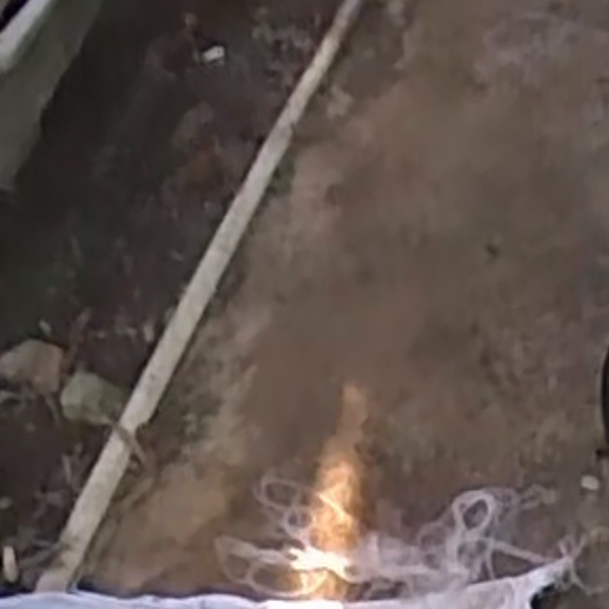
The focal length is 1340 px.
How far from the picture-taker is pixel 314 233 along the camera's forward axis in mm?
1189

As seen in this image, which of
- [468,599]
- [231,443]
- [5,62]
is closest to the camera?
[468,599]

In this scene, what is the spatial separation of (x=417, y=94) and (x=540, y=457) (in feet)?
1.63

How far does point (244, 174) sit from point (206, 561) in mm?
485

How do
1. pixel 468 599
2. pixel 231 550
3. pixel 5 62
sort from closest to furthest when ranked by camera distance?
pixel 468 599 < pixel 231 550 < pixel 5 62

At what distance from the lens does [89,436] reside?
1.03 metres

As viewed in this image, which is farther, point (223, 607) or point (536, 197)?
point (536, 197)

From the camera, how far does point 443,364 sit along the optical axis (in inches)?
41.72

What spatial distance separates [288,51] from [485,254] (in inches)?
16.81

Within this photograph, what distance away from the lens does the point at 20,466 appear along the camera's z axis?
99.6 cm

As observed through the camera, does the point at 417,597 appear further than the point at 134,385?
No

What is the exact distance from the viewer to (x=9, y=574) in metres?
0.92

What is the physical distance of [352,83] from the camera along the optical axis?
1.39 meters

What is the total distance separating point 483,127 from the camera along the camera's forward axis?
1326 millimetres

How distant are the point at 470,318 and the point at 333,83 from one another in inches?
15.44

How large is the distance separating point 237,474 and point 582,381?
0.874 ft

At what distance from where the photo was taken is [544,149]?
4.312ft

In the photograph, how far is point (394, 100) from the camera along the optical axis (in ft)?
4.39

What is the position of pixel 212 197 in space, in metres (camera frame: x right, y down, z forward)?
(-0.084, -0.098, 1.269)

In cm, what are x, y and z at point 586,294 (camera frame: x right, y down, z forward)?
(22.3, -0.8, 105.0)

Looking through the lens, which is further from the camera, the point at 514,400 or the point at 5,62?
the point at 5,62

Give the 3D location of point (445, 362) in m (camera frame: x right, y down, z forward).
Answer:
(0.112, 0.046, 1.061)

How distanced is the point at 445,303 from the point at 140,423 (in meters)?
0.27
